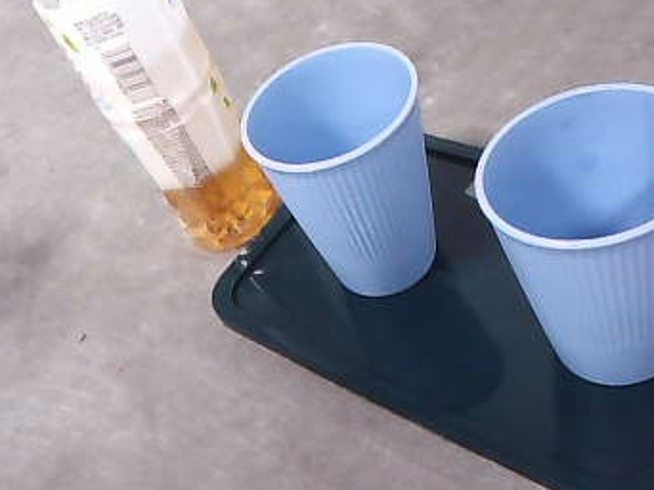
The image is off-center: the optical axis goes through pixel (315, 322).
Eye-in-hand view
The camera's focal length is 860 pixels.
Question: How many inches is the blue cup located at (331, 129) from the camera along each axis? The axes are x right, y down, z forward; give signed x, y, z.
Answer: (0.3, -3.8, 17.0)

